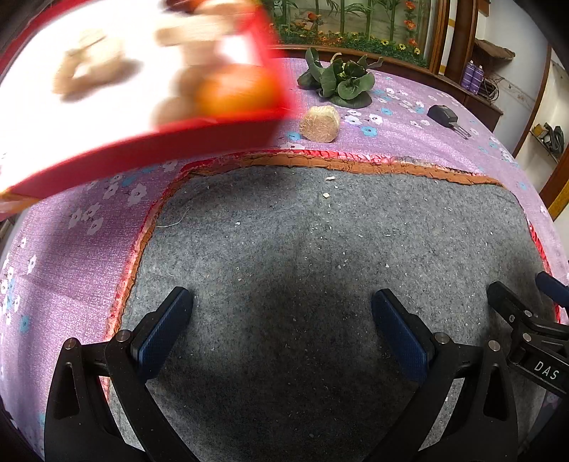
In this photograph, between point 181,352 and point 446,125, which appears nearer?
point 181,352

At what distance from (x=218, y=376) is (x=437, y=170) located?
0.244 m

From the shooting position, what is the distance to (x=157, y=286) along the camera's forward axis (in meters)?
0.114

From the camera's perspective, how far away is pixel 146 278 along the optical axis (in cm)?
11.6

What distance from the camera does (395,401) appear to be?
2.97 inches

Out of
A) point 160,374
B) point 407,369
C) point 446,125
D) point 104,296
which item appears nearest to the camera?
point 407,369

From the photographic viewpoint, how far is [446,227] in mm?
140

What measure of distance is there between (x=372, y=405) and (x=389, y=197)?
0.143 meters

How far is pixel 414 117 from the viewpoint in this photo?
0.897ft

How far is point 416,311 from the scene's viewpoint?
105mm

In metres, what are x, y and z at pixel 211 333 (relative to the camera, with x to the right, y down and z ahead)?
(-0.036, 0.052, 0.101)

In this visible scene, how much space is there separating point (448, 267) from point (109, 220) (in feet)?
0.917

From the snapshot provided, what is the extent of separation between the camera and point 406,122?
0.256 m

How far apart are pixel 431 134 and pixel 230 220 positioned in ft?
0.984

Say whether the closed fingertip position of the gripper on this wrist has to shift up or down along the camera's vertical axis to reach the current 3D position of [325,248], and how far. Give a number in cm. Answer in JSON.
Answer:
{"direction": "up", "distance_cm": 2.5}

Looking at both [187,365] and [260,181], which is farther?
[260,181]

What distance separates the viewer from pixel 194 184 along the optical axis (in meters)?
0.160

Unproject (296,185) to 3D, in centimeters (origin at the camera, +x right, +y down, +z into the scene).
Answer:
(1.0, -3.4, 15.7)

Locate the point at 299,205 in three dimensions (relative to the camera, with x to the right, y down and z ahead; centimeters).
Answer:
(1.2, -1.8, 14.8)

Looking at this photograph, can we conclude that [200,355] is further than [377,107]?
No

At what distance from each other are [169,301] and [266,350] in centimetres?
5.2

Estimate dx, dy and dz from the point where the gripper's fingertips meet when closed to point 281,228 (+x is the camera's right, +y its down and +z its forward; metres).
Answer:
(0.000, -0.037, 0.008)

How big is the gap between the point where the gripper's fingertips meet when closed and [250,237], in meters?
0.037

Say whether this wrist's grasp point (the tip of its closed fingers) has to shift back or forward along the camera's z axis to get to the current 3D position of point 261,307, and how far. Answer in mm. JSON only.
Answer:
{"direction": "back", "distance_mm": 21}

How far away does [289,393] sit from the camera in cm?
8.3

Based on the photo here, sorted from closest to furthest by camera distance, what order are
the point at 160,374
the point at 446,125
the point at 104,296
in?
1. the point at 160,374
2. the point at 104,296
3. the point at 446,125
